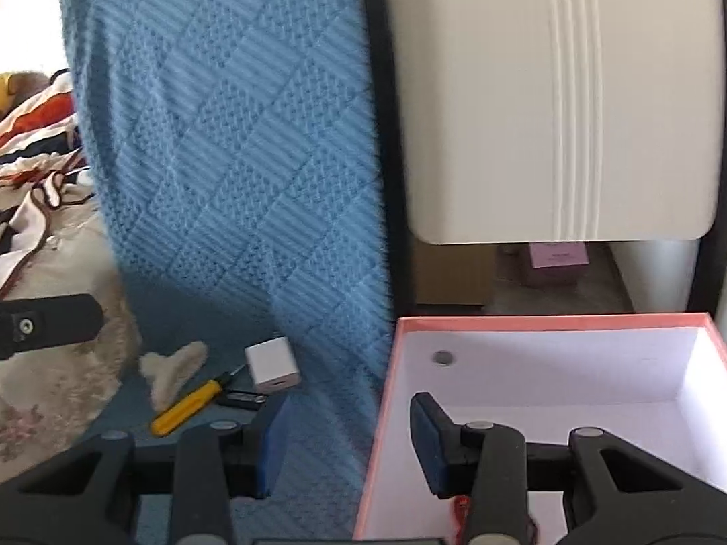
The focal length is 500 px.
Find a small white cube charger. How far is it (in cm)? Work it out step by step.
Pixel: (273, 366)
Endpoints: (249, 374), (295, 359)
Apparent span = sqrt((295 - 249)**2 + (374 - 359)**2) = 48 px
Actual span ~ 5.6 cm
Depth = focal length * actual span / apparent span = 500 * 5.6 / 48 = 58.3 cm
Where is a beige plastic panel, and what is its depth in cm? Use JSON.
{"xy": [557, 105], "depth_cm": 36.5}
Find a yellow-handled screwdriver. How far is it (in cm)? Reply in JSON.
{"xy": [184, 405], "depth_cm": 53.0}
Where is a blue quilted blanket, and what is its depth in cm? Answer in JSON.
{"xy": [234, 138], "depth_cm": 46.7}
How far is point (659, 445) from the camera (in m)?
0.405
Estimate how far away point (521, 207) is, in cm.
41.1
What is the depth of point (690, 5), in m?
0.296
